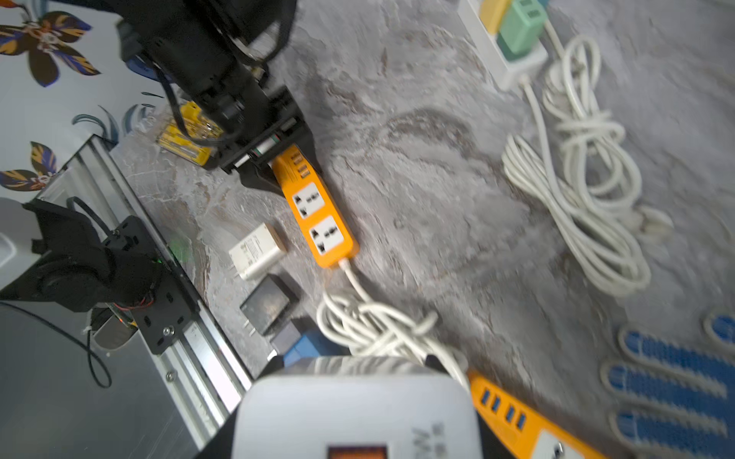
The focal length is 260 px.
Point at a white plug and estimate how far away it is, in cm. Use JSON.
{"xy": [258, 251], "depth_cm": 32.2}
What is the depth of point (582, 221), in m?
0.273
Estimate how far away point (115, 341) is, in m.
0.347
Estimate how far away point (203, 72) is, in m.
0.217
